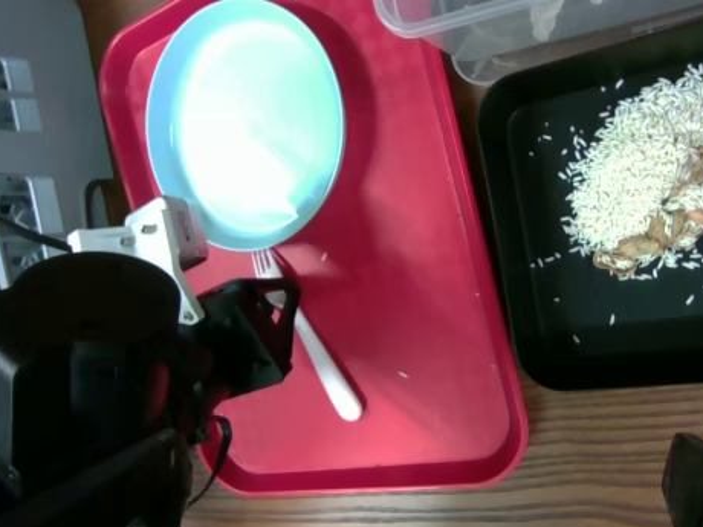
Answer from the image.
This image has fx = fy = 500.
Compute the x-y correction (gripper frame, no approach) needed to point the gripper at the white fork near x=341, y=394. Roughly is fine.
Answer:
Left 7 centimeters / down 17 centimeters.
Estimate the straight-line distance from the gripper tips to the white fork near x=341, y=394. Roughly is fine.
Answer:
30 centimeters.
